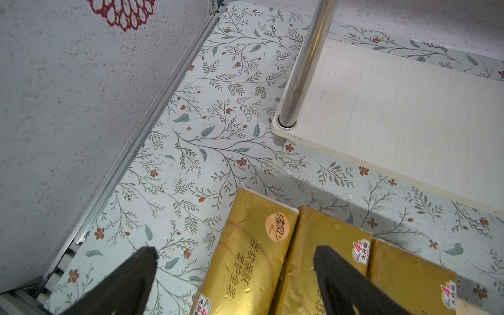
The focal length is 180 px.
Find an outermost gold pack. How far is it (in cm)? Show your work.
Pixel: (237, 290)
Edges: (215, 250), (279, 275)
Size in pixels = sqrt((279 - 215)**2 + (275 - 250)**2) = 69 px
Physical size ~ 7.6 cm
Depth = focal length * physical size / size in pixels = 180 * 7.6 / 69 = 19.8 cm
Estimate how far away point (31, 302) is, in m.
0.27
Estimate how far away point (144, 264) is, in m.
0.08
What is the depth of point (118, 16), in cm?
29.6
